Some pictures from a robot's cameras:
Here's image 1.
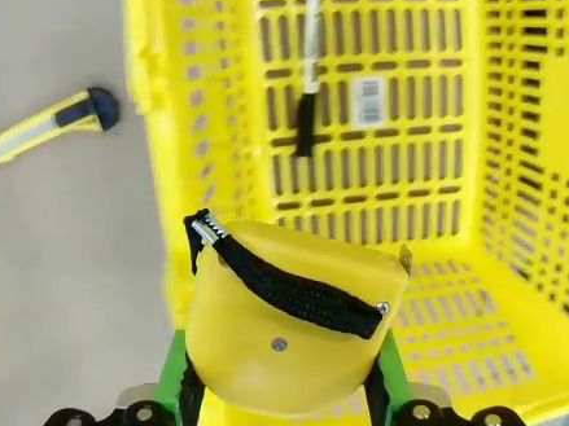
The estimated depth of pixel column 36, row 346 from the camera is 43.2 centimeters.
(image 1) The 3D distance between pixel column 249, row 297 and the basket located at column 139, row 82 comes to 9.8 centimeters.
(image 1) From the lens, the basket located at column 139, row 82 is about 16.5 centimeters away.
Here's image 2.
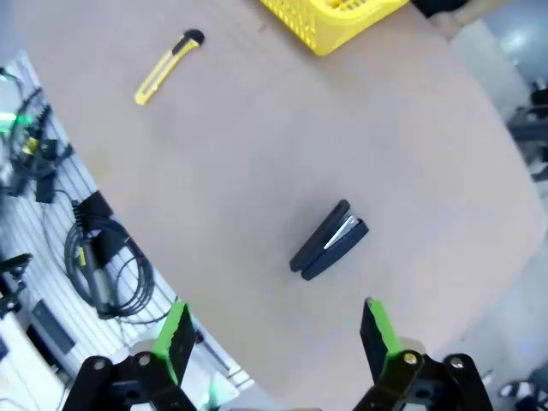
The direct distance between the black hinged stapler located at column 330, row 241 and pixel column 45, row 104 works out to 70.8 centimeters.
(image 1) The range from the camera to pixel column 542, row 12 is 26.2 centimeters.
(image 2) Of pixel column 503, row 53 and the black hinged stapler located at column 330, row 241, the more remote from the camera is pixel column 503, row 53.
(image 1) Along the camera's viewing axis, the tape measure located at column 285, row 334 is 11.7 centimeters out.
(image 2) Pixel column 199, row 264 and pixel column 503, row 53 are 183.8 centimeters apart.
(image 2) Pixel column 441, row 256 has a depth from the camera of 43.4 centimeters.
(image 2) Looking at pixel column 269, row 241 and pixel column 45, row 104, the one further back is pixel column 45, row 104.
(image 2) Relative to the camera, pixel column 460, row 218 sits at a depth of 42.8 centimeters.
